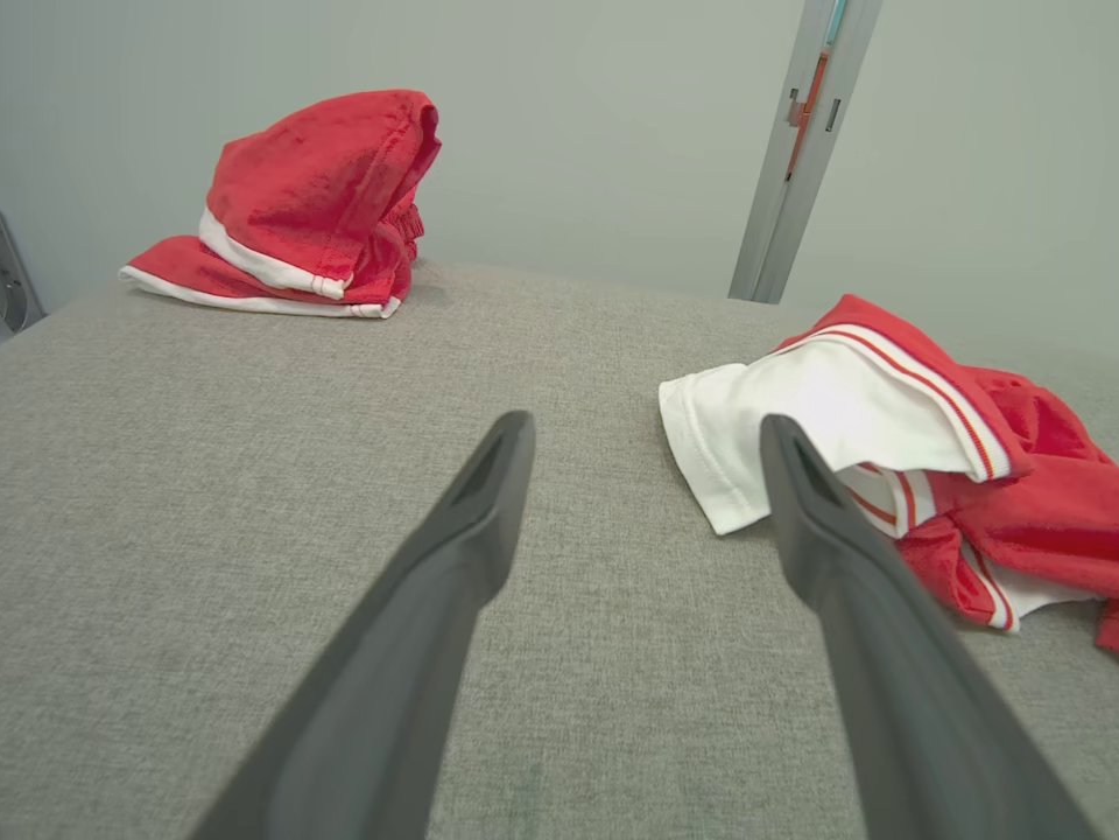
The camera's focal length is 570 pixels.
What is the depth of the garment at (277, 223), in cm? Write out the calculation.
Physical size ≈ 11.0 cm
Edge pixels: (272, 312), (285, 118)
Apparent size = √((285 - 272)² + (312 - 118)²) = 194 px
Depth = focal length × physical size / apparent size = 570 × 11.0 / 194 = 32.3 cm
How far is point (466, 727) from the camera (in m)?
0.17
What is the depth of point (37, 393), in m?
0.26
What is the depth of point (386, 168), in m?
0.31
